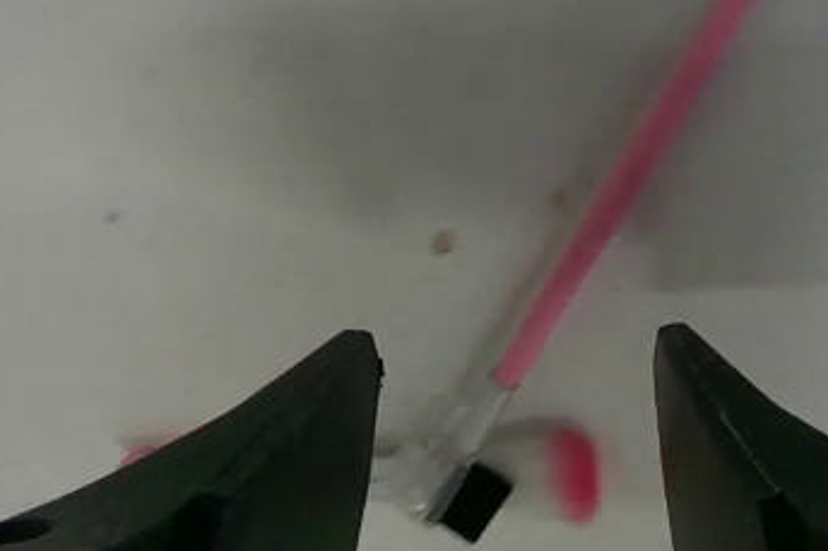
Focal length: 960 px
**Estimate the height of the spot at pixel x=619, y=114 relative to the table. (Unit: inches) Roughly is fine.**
Its height is 0 inches.

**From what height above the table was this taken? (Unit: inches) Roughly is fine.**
The camera is at 5 inches.

